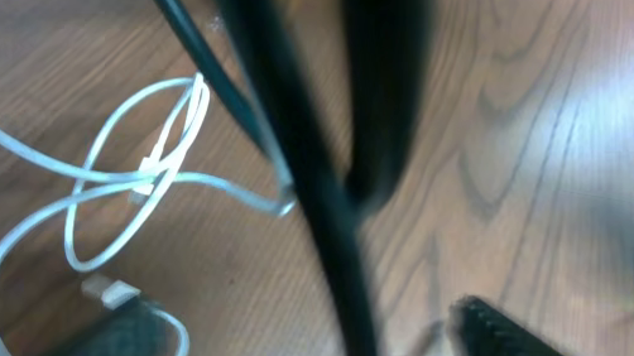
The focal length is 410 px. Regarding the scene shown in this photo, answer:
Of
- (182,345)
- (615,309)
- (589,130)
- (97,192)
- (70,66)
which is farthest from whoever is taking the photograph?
(589,130)

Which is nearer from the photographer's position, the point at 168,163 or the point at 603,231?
the point at 168,163

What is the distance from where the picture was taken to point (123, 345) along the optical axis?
0.08 meters

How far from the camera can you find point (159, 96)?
288 millimetres

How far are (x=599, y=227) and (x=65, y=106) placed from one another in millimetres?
412

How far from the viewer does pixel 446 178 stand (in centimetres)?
31.9

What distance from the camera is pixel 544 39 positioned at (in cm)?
43.4

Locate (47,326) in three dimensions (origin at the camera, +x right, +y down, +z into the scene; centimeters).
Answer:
(-14.1, 7.8, 21.0)

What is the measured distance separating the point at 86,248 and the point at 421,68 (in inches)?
11.68

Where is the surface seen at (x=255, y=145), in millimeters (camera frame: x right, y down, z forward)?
(-43, -23, 290)

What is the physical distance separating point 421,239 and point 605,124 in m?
0.25

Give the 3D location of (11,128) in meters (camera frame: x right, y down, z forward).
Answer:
(-0.191, -0.031, 0.251)

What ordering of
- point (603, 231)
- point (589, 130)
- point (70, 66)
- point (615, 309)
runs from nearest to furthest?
point (70, 66) → point (615, 309) → point (603, 231) → point (589, 130)

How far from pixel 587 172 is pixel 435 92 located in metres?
0.15

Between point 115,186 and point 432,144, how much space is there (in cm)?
23.4

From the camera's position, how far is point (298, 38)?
0.35 meters

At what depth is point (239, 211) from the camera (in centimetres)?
26.5

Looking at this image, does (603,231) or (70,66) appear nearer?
(70,66)

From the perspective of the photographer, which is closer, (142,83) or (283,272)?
(283,272)

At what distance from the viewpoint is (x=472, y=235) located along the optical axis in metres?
0.30

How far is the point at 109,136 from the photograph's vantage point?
265 mm

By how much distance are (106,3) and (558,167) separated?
0.40 metres

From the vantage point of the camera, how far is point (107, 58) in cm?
29.1
